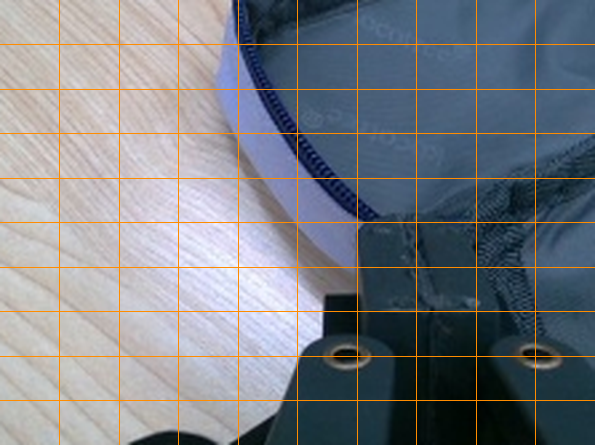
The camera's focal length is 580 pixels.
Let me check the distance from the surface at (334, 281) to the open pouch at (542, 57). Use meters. The 3D distance between the surface at (334, 281) and the open pouch at (542, 57) comes to 0.108 meters.
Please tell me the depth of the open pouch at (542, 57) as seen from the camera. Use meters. From the viewpoint of this photo, the open pouch at (542, 57) is 0.191 meters away.
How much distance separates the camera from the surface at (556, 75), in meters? From the viewpoint of this photo, the surface at (556, 75) is 0.188 meters away.
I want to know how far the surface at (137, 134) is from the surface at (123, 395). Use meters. Measured in 3D, the distance from the surface at (137, 134) to the surface at (123, 395) is 0.082 meters.
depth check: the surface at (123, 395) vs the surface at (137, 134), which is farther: Of the surface at (123, 395) and the surface at (137, 134), the more distant from the viewpoint is the surface at (137, 134).
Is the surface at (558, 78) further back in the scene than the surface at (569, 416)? yes
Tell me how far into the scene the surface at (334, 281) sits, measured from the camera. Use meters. As far as I can tell, the surface at (334, 281) is 0.160 meters from the camera.
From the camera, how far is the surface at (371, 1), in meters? From the viewpoint of this photo, the surface at (371, 1) is 0.200 meters away.
